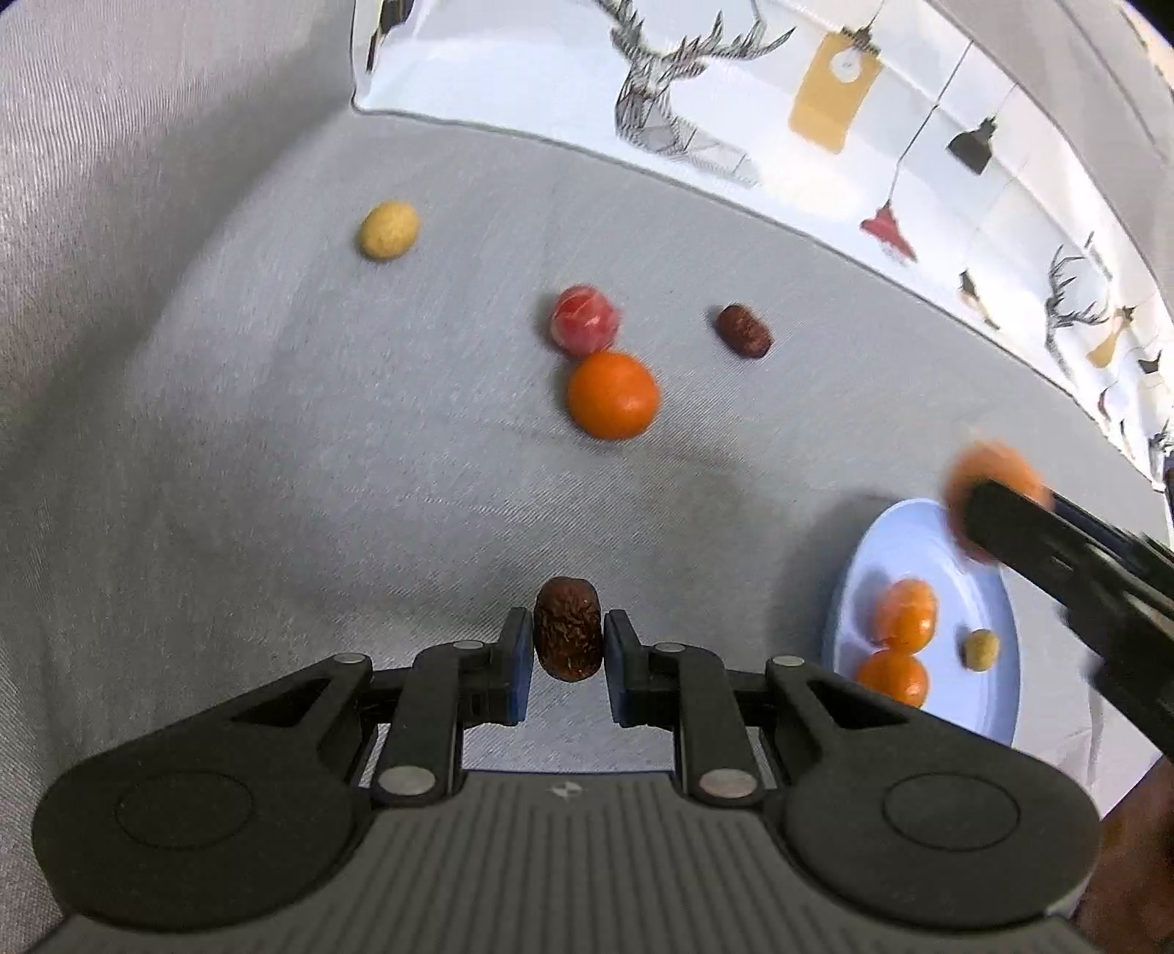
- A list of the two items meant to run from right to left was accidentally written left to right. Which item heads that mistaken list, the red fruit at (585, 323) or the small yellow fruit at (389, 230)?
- the small yellow fruit
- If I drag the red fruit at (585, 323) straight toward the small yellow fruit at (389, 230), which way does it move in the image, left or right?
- left
